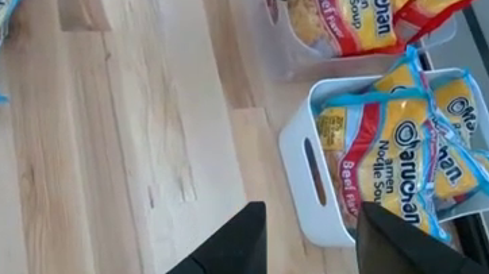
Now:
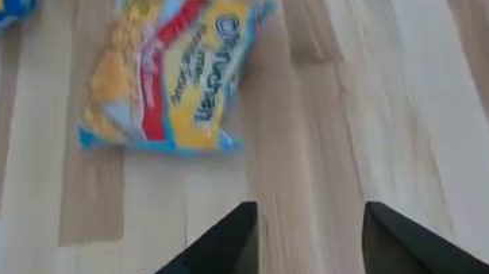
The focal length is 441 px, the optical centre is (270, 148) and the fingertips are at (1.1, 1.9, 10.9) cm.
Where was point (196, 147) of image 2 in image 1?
out of view
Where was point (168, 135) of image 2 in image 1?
out of view
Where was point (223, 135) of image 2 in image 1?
out of view
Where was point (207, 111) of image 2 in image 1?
out of view
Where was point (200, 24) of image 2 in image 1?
out of view
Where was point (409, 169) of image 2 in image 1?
[160, 124]
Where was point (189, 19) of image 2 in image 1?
out of view
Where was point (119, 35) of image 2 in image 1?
out of view
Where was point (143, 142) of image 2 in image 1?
out of view
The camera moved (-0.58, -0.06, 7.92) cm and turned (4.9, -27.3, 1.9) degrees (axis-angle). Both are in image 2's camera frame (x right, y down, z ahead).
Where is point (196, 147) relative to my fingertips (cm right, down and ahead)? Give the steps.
In image 1: out of view, so can't triangulate
Depth by eye ≈ 29.0 cm
Right of the camera = (x − centre x) × depth / focal length = (196 − 270) × 29.0 / 441 = -4.9 cm
Down from the camera = (y − centre y) × depth / focal length = (147 − 148) × 29.0 / 441 = -0.1 cm
Offset = (right, down, depth) − fingertips = (-4.9, -0.1, 29.0) − (1.1, 1.9, 10.9) = (-6.0, -2.0, 18.1) cm
Is that point where the fingertips would close? no
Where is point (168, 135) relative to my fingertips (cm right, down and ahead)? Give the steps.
In image 1: out of view, so can't triangulate
Depth by eye ≈ 29.2 cm
Right of the camera = (x − centre x) × depth / focal length = (168 − 270) × 29.2 / 441 = -6.8 cm
Down from the camera = (y − centre y) × depth / focal length = (135 − 148) × 29.2 / 441 = -0.9 cm
Offset = (right, down, depth) − fingertips = (-6.8, -0.9, 29.2) − (1.1, 1.9, 10.9) = (-7.9, -2.8, 18.3) cm
Is that point where the fingertips would close? no
